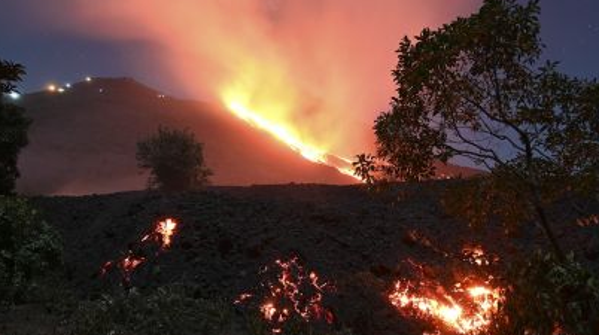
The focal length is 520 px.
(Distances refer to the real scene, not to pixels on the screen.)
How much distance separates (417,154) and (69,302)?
10.9 metres

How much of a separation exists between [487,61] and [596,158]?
297 centimetres

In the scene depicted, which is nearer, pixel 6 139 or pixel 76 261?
pixel 76 261

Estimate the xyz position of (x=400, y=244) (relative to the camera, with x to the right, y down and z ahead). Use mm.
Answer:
(4070, 3135, 21111)

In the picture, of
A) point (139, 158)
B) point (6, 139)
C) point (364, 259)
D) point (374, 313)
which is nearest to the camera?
point (374, 313)

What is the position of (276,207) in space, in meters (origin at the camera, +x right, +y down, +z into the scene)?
(-1.02, 1.75, 22.60)

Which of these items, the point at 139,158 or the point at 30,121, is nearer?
the point at 30,121

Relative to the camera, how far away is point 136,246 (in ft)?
66.2

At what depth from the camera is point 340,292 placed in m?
16.8

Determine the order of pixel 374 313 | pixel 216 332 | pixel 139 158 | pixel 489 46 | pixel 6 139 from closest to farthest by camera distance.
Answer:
pixel 489 46 < pixel 216 332 < pixel 374 313 < pixel 6 139 < pixel 139 158

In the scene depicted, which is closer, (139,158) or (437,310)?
(437,310)

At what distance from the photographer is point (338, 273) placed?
1805 cm

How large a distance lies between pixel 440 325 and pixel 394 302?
8860mm

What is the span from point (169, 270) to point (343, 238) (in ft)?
22.4

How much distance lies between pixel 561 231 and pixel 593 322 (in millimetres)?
17176

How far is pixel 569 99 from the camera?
10920mm

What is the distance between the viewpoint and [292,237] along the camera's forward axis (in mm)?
19987

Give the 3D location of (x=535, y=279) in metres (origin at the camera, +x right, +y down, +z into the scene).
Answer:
(3.18, 1.50, 7.07)

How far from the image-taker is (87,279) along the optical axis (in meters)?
19.0

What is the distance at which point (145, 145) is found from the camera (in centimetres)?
4431

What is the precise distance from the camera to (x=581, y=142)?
10.9 metres

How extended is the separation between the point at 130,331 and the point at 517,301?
9894 mm

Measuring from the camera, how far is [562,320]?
6.93 m
